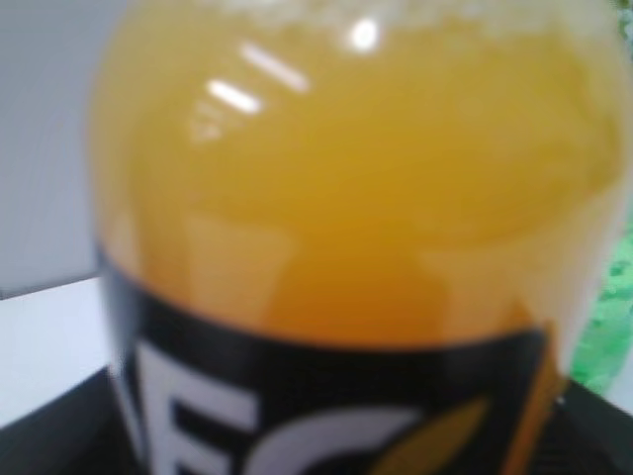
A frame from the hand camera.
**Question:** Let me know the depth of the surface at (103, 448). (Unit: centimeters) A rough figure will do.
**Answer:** 8 cm

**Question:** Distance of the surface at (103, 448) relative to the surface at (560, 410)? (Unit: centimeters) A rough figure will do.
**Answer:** 7 cm

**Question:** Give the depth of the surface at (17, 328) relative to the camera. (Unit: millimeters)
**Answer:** 203 mm

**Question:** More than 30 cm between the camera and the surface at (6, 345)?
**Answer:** no

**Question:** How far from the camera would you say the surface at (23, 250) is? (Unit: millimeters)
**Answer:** 234 mm

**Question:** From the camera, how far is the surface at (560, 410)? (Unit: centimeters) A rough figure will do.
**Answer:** 8 cm

